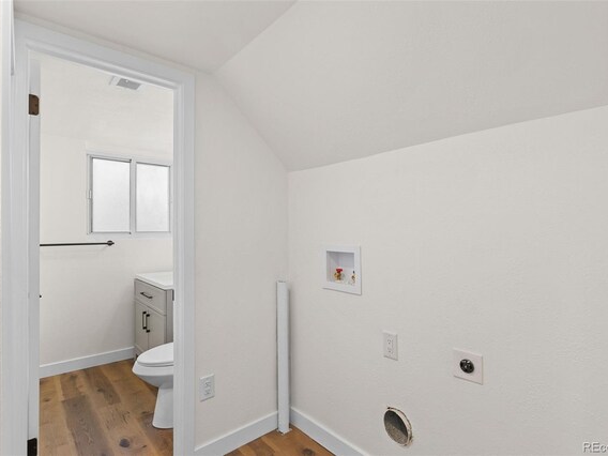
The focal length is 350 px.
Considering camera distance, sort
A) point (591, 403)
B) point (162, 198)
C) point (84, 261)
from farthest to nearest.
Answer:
point (162, 198) > point (84, 261) > point (591, 403)

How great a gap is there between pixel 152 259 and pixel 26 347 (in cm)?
223

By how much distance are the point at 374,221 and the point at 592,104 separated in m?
0.92

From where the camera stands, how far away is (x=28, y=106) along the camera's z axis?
1.42 meters

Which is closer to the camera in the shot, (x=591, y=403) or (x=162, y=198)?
(x=591, y=403)

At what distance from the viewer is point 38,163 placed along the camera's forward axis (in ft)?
4.77

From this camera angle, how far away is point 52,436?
6.98ft

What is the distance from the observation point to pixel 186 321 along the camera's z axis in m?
1.81

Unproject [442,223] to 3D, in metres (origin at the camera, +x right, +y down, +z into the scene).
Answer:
(0.58, -0.02, 1.44)

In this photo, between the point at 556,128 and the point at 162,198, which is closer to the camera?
the point at 556,128

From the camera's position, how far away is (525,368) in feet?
3.96

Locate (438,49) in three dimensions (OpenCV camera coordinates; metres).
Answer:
(0.47, -0.63, 1.21)

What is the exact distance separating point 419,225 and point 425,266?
179mm

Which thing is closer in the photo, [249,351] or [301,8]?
[301,8]

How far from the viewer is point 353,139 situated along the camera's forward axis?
5.61 ft

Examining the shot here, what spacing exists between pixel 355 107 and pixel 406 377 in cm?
125

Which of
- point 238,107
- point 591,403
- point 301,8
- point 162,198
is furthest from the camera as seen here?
point 162,198

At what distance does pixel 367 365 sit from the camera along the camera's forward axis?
1756mm

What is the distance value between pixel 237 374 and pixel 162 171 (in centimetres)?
253

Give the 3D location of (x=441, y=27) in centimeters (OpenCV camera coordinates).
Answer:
(46, -67, 115)

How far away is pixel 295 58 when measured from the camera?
61.2 inches

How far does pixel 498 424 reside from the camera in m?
1.28

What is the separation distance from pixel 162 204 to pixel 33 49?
2.41m
